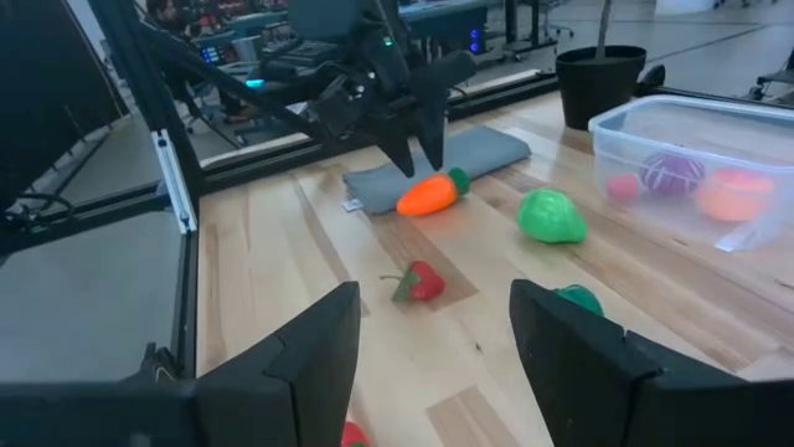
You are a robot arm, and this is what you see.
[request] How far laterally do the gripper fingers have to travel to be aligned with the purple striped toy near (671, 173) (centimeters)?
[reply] right: 22.1
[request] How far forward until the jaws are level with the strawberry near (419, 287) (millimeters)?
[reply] 194
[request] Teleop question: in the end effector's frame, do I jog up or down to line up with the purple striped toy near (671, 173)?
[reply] down
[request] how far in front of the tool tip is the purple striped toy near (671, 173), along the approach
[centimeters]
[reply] 23.9
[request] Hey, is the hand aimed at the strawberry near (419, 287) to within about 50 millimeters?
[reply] no
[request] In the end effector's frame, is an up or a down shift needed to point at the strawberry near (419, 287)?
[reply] down
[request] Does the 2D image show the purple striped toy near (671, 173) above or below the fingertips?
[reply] above
